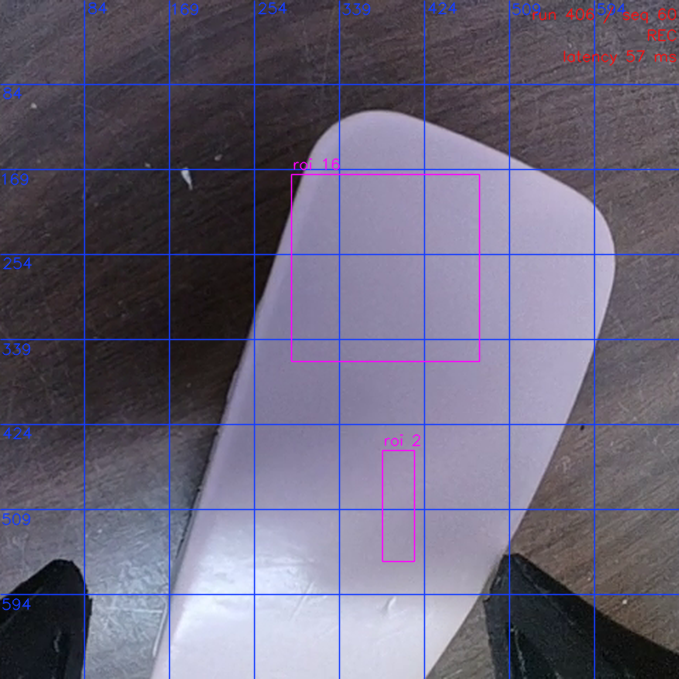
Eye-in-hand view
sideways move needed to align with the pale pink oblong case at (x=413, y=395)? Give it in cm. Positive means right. +2.3
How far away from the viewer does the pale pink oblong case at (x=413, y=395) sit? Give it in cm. 8.7
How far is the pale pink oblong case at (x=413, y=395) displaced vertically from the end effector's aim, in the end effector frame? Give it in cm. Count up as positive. +4.2
